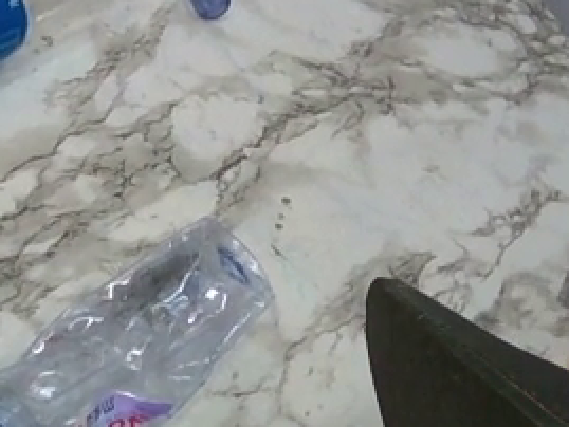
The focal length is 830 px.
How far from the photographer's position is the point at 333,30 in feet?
1.937

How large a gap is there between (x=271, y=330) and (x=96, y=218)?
108 millimetres

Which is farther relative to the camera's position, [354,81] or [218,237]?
[354,81]

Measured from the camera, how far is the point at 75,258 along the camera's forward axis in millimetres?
402

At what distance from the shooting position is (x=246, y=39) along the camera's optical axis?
1.778ft

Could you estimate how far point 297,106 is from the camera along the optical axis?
533 mm

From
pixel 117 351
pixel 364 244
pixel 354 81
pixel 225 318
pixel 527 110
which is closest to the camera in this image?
pixel 117 351

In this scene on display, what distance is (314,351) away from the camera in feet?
1.461

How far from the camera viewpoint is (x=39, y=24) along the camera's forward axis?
46.4 centimetres

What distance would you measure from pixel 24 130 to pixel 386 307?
0.326m

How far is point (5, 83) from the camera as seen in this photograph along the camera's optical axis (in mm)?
432

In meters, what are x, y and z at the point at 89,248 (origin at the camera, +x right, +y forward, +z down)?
(-0.098, 0.409, 0.018)

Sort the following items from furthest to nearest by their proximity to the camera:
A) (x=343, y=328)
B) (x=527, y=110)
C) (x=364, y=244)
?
(x=527, y=110), (x=364, y=244), (x=343, y=328)

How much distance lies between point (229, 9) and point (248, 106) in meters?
0.081

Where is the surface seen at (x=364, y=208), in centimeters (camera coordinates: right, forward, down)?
(4.7, 51.6, -0.3)

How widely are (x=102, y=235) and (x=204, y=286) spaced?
0.061m

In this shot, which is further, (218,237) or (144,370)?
(218,237)

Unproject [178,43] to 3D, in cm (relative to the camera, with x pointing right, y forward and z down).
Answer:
(-6.6, 51.1, -10.6)

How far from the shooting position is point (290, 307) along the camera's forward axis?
1.483 ft

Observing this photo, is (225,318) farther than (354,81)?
No

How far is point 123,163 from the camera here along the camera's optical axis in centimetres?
44.5

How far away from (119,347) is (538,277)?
0.979 ft

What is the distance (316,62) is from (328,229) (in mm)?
131
